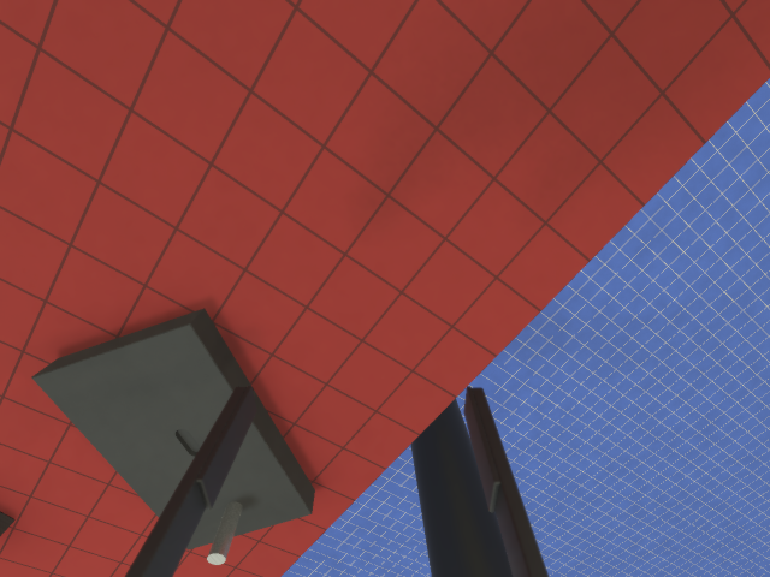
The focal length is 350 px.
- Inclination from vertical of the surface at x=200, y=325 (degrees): 0°
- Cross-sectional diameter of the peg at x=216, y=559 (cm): 1.0 cm
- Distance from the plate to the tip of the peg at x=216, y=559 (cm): 3.2 cm
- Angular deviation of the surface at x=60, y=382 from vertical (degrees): 90°
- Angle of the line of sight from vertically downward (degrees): 23°
